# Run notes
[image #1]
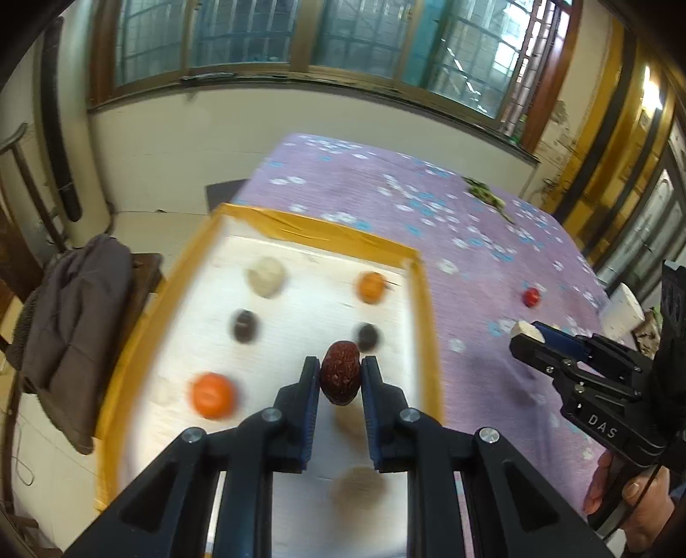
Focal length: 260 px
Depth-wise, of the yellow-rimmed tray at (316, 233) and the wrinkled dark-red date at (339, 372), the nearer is the wrinkled dark-red date.
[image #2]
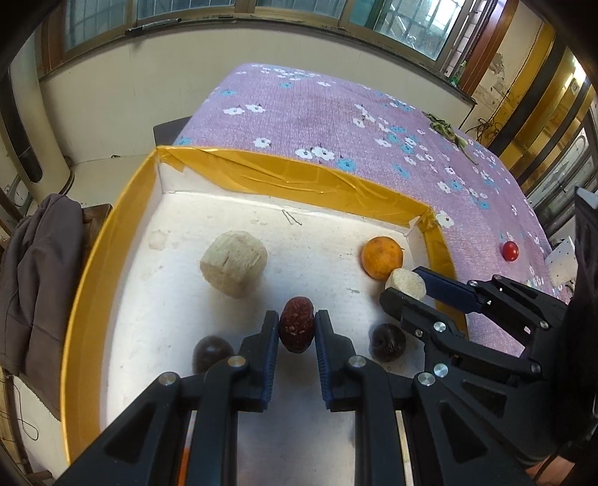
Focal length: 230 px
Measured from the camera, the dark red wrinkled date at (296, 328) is 10.9 cm away.
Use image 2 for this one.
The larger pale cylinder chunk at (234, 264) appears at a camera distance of 11.4 cm.
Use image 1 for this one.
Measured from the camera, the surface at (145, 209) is 138.1 cm away.
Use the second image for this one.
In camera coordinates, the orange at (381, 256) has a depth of 15.1 cm.
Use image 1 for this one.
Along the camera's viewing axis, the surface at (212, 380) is 15.9 cm out.
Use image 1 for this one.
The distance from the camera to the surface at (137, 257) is 57.7 cm.
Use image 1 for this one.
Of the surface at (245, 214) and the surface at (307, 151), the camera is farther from the surface at (307, 151).
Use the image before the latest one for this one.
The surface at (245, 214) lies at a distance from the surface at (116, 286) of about 47.4 cm.
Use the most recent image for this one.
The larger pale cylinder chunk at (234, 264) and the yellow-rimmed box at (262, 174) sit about 7.5 cm from each other.
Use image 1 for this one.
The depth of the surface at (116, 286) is 46.2 cm.
